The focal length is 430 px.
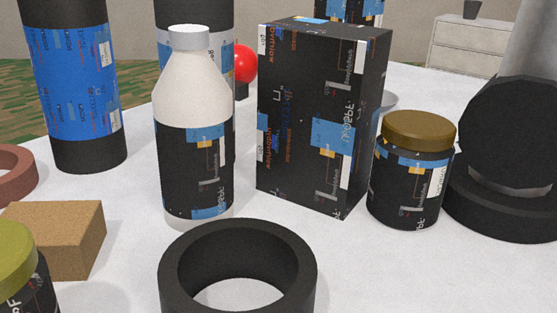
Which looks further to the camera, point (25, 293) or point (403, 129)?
point (403, 129)

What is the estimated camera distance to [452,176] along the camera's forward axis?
0.406 meters

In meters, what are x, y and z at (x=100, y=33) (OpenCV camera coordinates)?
(-0.170, -0.117, 0.407)

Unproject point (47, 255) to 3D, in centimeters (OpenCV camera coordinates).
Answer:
(-16.3, 7.0, 30.1)

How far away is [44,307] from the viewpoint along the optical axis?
21.4 cm

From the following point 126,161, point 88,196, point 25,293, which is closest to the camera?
point 25,293

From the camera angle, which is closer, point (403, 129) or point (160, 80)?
point (160, 80)

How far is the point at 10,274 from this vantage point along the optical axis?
0.192 m

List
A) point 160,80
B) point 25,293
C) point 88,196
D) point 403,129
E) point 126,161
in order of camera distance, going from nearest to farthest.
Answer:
point 25,293 → point 160,80 → point 403,129 → point 88,196 → point 126,161

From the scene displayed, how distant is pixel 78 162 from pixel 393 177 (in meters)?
0.316

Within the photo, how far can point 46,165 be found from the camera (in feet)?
1.523

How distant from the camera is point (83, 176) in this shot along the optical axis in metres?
0.448

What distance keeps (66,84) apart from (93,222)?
0.152 meters

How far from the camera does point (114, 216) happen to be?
0.387m

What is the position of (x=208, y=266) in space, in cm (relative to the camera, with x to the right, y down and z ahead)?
(-5.1, 7.9, 30.7)

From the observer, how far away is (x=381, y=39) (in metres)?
0.344

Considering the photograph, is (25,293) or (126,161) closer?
(25,293)

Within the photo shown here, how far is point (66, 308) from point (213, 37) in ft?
0.834

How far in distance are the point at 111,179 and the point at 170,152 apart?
0.142 meters

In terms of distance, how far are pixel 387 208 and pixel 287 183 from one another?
9.7 centimetres

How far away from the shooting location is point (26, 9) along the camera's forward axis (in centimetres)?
37.6

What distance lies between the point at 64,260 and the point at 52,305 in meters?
0.088

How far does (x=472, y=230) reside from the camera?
388mm
